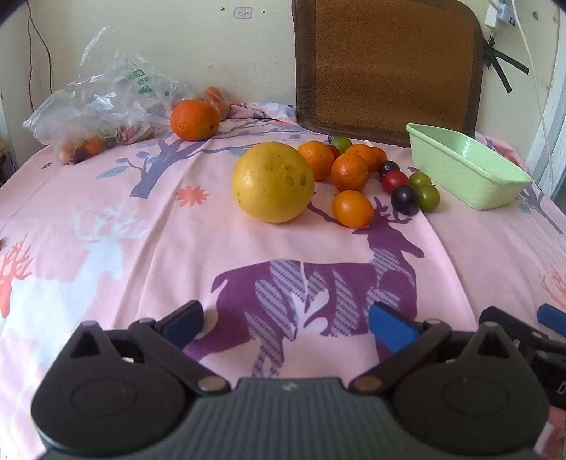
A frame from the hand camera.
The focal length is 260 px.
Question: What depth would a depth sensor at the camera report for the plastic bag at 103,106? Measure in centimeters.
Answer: 31.1 centimeters

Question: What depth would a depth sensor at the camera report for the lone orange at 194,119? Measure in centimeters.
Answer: 31.2 centimeters

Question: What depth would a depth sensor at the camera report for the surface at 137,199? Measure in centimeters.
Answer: 22.6 centimeters

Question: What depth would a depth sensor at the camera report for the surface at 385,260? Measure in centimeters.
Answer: 18.7 centimeters

